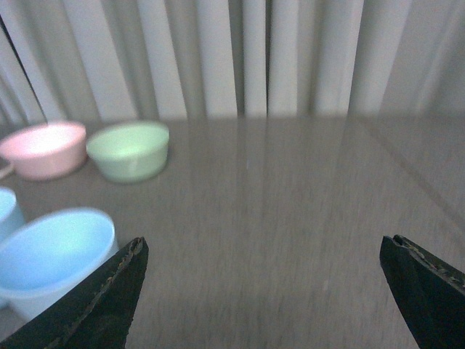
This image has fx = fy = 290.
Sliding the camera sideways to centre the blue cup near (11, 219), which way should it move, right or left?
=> left
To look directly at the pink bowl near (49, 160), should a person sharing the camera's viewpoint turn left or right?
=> left
